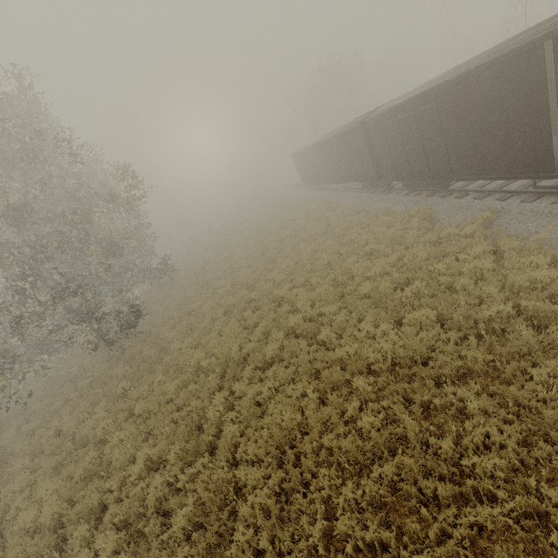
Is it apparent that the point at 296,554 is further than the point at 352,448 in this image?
No

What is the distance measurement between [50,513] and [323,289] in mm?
10730

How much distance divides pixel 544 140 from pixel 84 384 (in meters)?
21.2

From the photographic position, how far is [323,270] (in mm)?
12664

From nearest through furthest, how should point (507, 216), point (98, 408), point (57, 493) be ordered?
point (57, 493) < point (507, 216) < point (98, 408)

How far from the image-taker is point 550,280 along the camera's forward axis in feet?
22.7

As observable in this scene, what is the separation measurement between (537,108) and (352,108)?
34.8m

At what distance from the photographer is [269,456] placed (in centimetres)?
624

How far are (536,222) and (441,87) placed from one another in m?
5.68

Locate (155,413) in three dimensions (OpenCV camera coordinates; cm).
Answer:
(-445, 485, 1005)

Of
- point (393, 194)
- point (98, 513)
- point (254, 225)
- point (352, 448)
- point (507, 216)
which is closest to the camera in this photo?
point (352, 448)

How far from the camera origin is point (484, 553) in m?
3.91

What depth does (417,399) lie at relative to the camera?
561 centimetres

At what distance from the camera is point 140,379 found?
12.6m

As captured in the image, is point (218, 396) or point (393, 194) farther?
point (393, 194)

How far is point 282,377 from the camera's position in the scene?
8.52 m

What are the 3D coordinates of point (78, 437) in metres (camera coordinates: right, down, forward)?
(-7.81, 6.15, 10.84)

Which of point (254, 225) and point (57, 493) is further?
point (254, 225)

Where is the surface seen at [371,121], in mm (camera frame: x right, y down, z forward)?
(5029, -8523, 15109)

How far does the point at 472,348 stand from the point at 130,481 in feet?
30.8

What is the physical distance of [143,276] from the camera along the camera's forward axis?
2136cm

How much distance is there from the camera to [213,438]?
7684 millimetres
